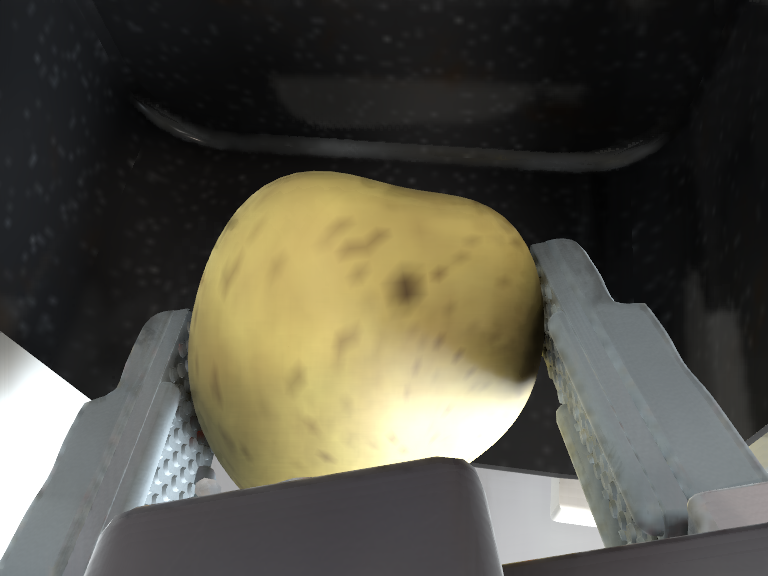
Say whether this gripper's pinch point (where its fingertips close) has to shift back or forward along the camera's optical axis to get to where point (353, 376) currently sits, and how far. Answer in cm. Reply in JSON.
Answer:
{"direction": "back", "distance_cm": 4.5}

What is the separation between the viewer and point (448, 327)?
0.393 ft

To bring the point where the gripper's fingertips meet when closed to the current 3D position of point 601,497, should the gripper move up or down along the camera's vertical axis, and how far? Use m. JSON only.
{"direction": "down", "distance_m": 0.026}

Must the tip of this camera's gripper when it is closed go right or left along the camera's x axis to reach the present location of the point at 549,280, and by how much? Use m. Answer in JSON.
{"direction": "right", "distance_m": 0.036}

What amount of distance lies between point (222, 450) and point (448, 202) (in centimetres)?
6.3

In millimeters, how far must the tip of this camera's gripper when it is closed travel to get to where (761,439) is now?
96

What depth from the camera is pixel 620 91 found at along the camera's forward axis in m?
0.24

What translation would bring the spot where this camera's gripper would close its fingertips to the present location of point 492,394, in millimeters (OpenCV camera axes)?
(24, 11, -26)

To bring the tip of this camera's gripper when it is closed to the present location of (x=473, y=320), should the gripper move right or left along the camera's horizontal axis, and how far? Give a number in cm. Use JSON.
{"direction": "right", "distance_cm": 1.9}

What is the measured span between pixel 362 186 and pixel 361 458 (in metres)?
0.05

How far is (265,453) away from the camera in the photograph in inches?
4.79

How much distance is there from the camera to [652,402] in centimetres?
9.9

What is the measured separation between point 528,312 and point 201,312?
0.199ft

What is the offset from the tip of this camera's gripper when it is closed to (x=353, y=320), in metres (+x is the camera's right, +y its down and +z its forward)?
(-0.002, -0.004, -0.048)

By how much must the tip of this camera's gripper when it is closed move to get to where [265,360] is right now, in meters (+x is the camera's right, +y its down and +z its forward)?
(-0.016, 0.003, -0.046)

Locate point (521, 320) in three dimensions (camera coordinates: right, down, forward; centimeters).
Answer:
(2.6, 0.6, 13.1)

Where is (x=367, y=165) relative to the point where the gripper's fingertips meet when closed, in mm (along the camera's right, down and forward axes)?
(-4, -60, 129)

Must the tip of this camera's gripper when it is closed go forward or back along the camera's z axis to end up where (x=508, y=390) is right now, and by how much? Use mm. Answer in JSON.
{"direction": "back", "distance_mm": 23}

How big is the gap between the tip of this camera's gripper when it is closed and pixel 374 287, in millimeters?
48

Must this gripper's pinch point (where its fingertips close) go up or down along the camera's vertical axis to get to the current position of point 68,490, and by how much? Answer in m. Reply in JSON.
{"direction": "down", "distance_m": 0.022}
